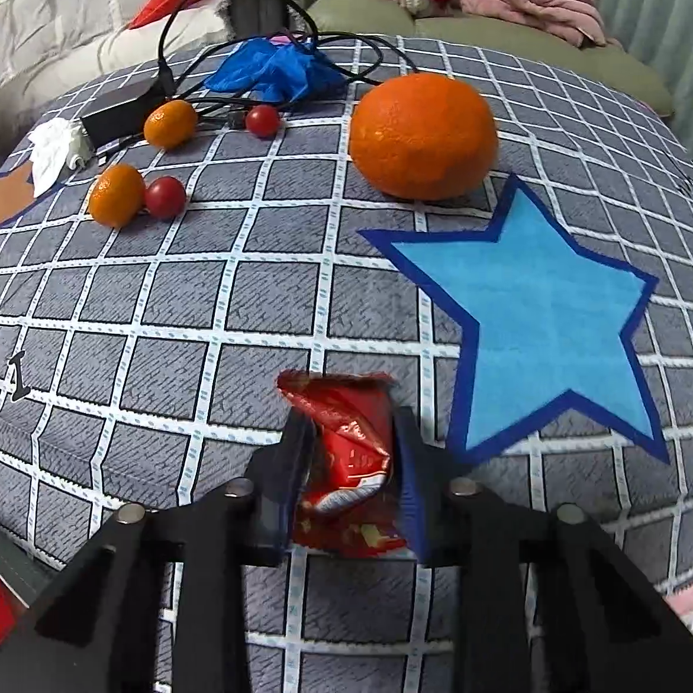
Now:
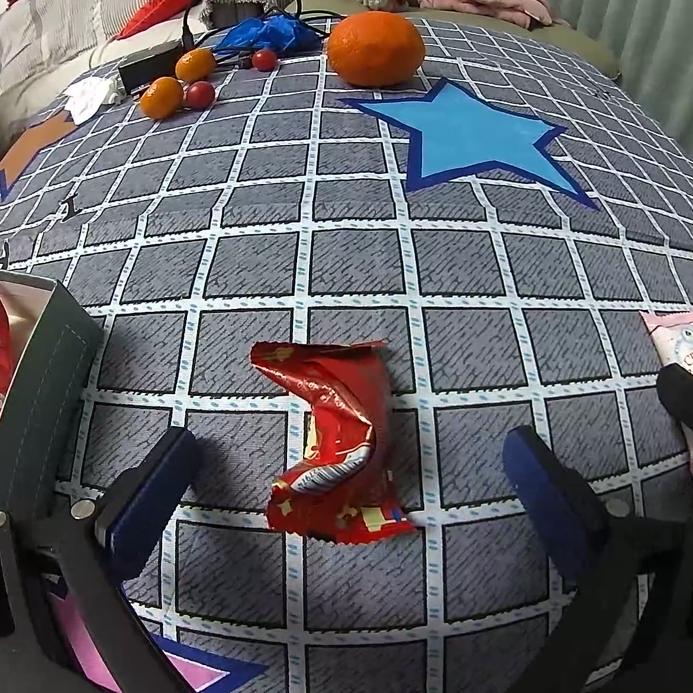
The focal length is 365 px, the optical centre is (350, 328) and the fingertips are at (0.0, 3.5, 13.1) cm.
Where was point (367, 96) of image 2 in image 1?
[405, 222]
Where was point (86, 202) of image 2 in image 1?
[33, 375]
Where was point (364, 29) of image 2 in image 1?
[412, 114]
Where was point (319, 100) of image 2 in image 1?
[332, 233]
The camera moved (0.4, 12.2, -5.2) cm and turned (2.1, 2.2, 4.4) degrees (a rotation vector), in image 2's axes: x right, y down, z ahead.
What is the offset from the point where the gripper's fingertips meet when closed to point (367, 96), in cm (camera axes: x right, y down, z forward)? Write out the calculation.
Match in image 1: (405, 222)
Lens distortion: too large to triangulate
Depth: about 22.6 cm
Right of the camera: about 1.2 cm
Down from the camera: about -16.9 cm
Offset = (right, down, depth) - fingertips = (1.2, -16.9, 22.6) - (0.0, 3.5, 13.1) = (1.2, -20.4, 9.5) cm
Between the fingers? no
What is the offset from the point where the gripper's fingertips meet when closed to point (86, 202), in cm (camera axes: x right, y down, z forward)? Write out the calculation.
Match in image 1: (33, 375)
Lens distortion: too large to triangulate
Depth: about 17.7 cm
Right of the camera: about -16.8 cm
Down from the camera: about -8.0 cm
Offset = (right, down, depth) - fingertips = (-16.8, -8.0, 17.7) - (0.0, 3.5, 13.1) = (-16.8, -11.5, 4.6) cm
Between the fingers? no
